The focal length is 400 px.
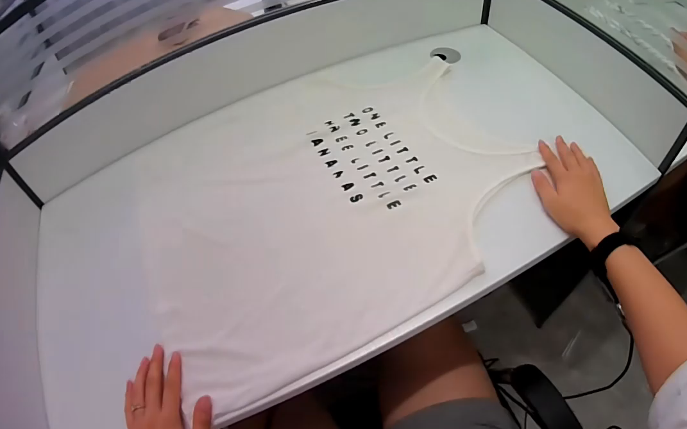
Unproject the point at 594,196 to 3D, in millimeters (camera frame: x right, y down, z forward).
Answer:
(327, -27, 444)

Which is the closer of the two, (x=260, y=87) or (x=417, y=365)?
(x=417, y=365)

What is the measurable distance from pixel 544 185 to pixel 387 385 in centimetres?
38.0

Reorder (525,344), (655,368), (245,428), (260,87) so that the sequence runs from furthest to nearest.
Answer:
(525,344), (260,87), (245,428), (655,368)

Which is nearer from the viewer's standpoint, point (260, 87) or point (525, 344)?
point (260, 87)

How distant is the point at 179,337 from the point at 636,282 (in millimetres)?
515

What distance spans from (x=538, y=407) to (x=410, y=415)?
0.191 m

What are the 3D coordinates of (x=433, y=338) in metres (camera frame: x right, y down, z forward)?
(0.137, 0.195, 0.587)

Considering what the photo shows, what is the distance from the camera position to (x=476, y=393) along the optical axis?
1.727 feet

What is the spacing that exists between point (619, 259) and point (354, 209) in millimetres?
325

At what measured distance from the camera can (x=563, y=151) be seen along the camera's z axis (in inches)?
19.84

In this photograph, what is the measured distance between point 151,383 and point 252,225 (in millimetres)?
238

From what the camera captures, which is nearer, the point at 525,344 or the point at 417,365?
the point at 417,365

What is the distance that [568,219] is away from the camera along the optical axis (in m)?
0.424

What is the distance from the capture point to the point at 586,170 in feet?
1.572

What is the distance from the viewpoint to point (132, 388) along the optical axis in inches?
14.97

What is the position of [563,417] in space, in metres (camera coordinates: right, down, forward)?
(0.272, 0.262, 0.398)

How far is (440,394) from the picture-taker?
20.88 inches

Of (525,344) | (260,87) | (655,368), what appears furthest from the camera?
(525,344)

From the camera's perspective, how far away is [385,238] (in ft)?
1.541

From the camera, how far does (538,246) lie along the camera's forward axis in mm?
442

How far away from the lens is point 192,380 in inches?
15.65

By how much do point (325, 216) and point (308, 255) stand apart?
0.201 ft
